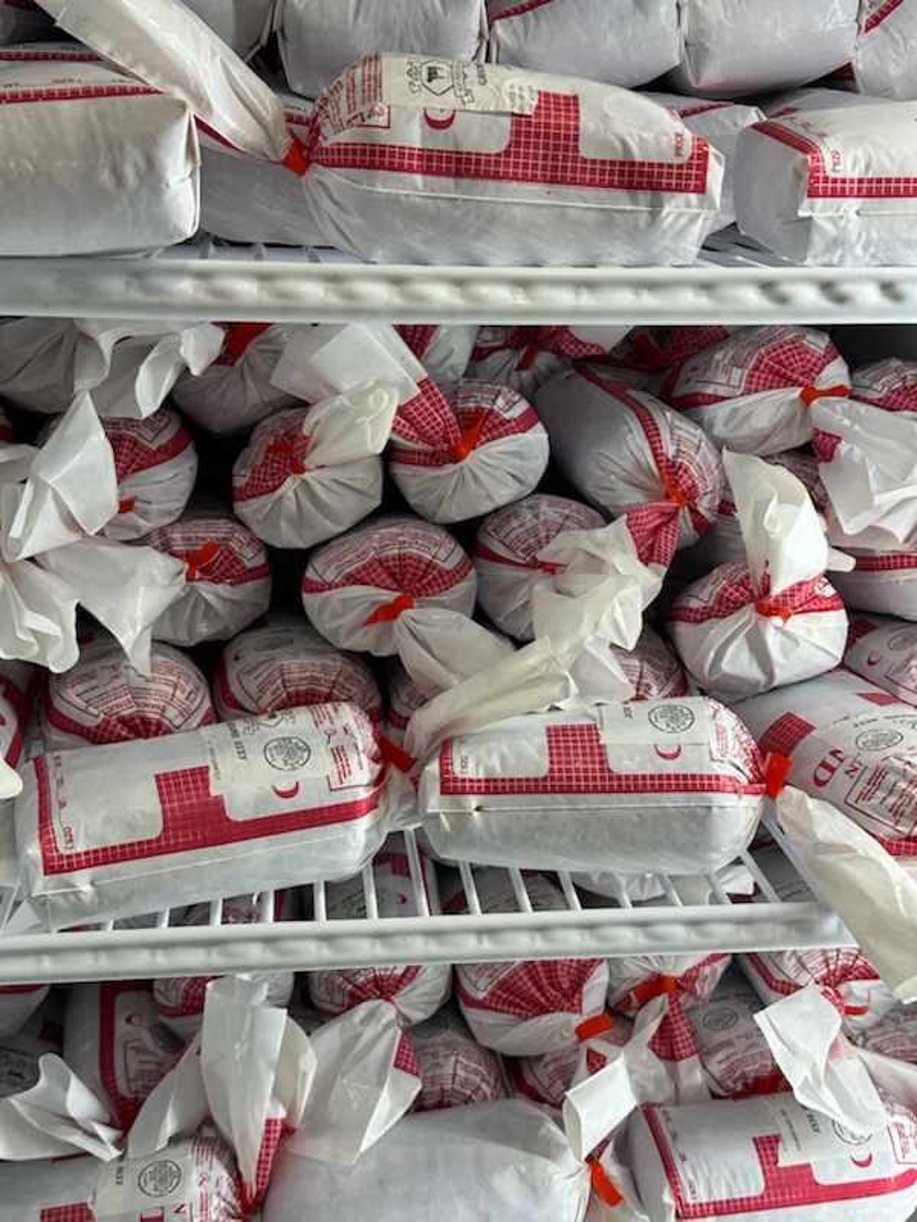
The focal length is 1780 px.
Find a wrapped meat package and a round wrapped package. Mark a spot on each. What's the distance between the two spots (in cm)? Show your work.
Wrapped meat package: pixel (503, 168), depth ≈ 82.3 cm
Round wrapped package: pixel (599, 788), depth ≈ 91.3 cm
Gap in the image plane ≈ 30.1 cm
Depth gap = 91.3 - 82.3 = 9.0 cm
Straight-line distance = √(gap in the image plane² + depth gap²) = √(30.1² + 9.0²) = 31.4 cm
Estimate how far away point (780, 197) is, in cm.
85.5
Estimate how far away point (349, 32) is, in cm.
93.1
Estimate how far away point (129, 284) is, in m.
0.784
